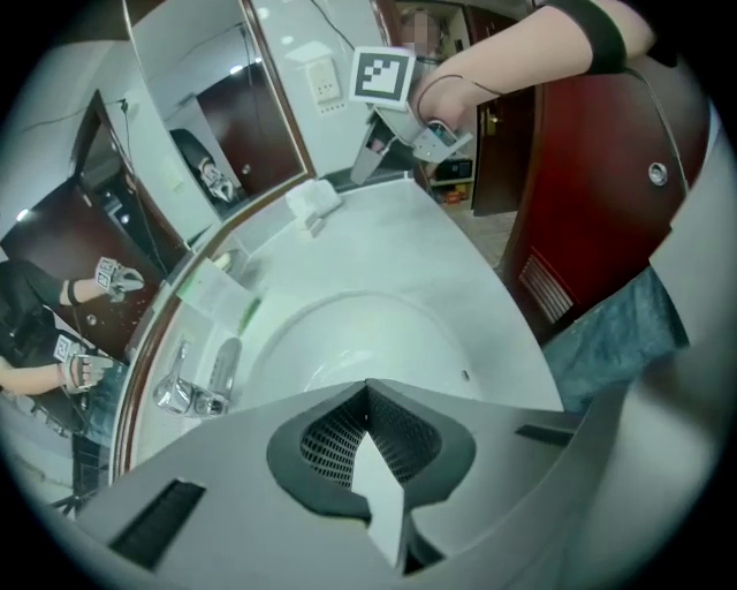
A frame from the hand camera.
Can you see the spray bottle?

No

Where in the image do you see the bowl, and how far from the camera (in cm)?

column 346, row 341, 35.5 centimeters

